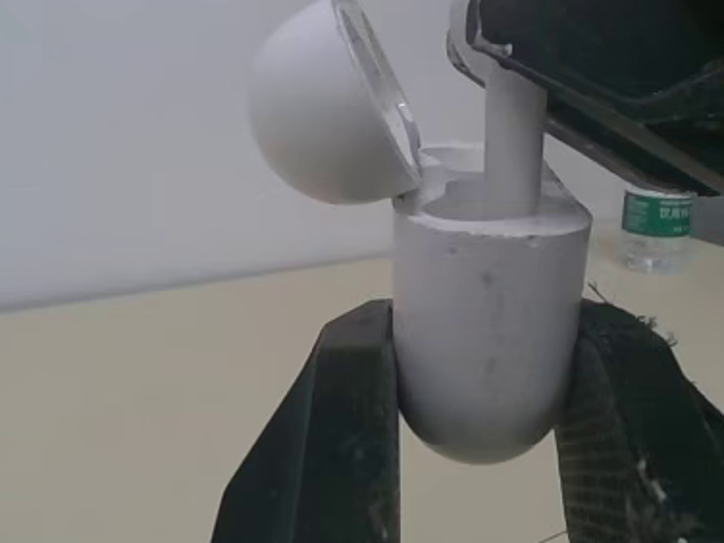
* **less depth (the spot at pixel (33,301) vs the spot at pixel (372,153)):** spot at pixel (372,153)
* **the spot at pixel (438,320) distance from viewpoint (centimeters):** 7.8
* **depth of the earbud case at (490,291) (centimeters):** 7.4
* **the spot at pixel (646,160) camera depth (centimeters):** 7.3
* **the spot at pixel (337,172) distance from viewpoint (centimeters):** 7.7
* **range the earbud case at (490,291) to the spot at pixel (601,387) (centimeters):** 1.4
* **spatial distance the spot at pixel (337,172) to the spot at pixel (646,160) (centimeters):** 3.1
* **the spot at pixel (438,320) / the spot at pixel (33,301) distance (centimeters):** 58.3
